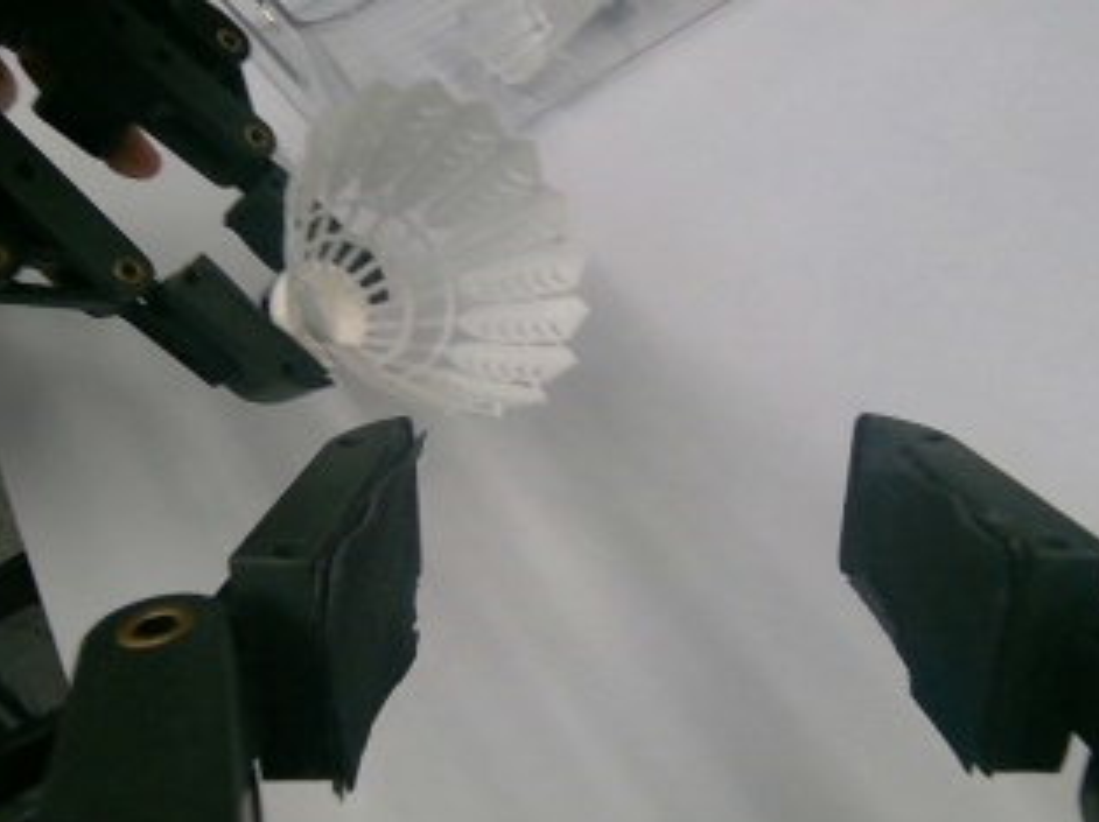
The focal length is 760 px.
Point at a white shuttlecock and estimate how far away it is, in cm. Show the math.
Location: (425, 292)
Edge pixels: (291, 183), (585, 314)
Span in the image = √((585 − 291)² + (314 − 183)²) = 322 px
True span ≈ 6.6 cm
Depth = focal length × true span ÷ span in the image = 760 × 6.6 ÷ 322 = 15.6 cm
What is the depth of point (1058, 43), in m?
0.296
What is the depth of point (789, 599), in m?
0.205
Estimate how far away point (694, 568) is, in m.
0.212
